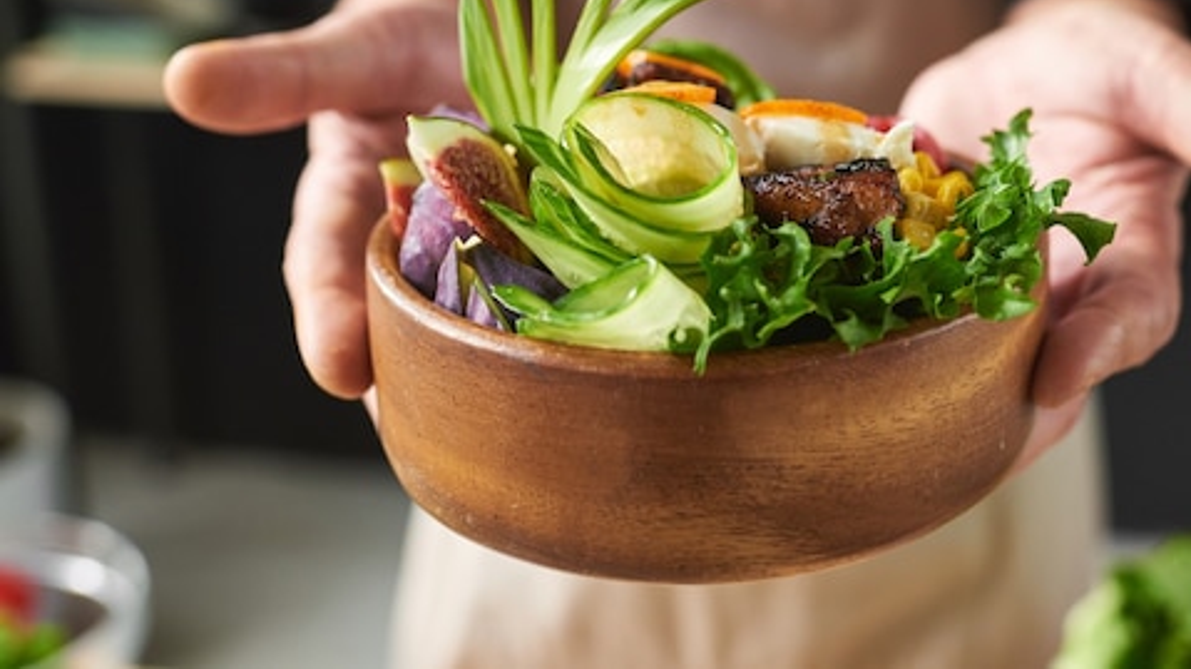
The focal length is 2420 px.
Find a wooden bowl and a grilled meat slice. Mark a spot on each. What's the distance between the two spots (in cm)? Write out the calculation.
Wooden bowl: pixel (692, 441), depth ≈ 62.4 cm
Grilled meat slice: pixel (829, 197), depth ≈ 65.5 cm
Difference in the image plane ≈ 7.2 cm
Depth difference = 65.5 - 62.4 = 3.1 cm
Straight-line distance = √(difference in the image plane² + depth difference²) = √(7.2² + 3.1²) = 7.8 cm
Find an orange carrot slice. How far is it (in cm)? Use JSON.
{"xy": [806, 110], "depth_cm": 70.8}
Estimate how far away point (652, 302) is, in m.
0.61
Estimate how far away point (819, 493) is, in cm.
64.1
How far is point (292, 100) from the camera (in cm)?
80.0
